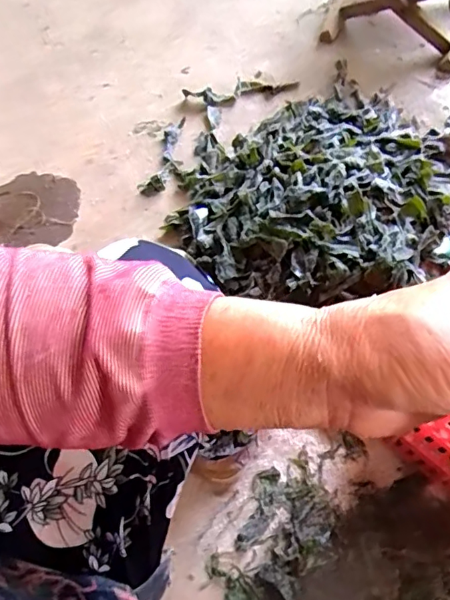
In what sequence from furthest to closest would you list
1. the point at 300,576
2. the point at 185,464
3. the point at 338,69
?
1. the point at 338,69
2. the point at 300,576
3. the point at 185,464

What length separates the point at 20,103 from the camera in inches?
37.91

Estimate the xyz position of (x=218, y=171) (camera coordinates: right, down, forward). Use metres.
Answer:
(-0.010, -0.209, 0.834)

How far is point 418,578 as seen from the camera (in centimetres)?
51.7

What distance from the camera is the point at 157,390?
201mm

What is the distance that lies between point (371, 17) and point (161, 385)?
101.9 cm

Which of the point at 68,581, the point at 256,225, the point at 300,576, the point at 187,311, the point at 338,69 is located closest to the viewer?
the point at 187,311

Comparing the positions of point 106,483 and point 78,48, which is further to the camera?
point 78,48

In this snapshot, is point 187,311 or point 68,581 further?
point 68,581

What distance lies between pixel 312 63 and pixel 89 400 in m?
0.94

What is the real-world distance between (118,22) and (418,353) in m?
1.03

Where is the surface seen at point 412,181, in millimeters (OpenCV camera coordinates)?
(281, -175, 751)

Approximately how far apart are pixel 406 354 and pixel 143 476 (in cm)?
19.4

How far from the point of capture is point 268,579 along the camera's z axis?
56.1 cm

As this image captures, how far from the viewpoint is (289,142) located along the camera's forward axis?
80.0cm

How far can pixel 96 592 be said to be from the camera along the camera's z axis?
291 mm

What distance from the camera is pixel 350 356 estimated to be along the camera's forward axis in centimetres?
17.8

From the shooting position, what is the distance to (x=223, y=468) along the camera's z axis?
0.61 m

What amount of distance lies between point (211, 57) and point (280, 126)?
0.25 meters

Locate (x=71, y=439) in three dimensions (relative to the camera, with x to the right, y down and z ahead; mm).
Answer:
(-69, 63, 222)

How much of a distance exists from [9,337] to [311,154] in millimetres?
629

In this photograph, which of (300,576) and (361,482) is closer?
(300,576)

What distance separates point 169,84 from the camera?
3.157ft
